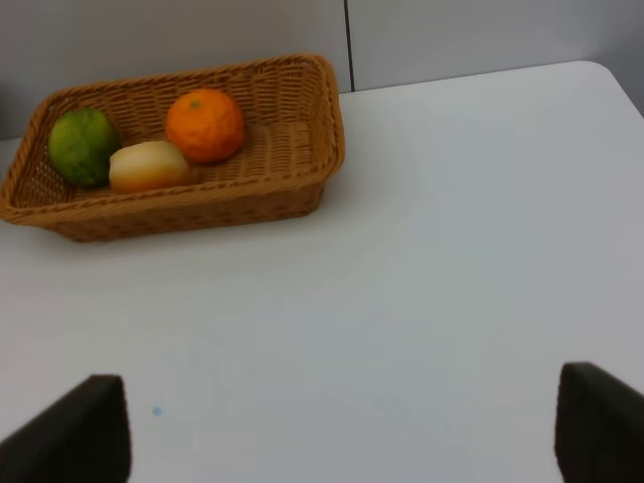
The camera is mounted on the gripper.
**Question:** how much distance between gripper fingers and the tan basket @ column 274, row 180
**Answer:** 378 millimeters

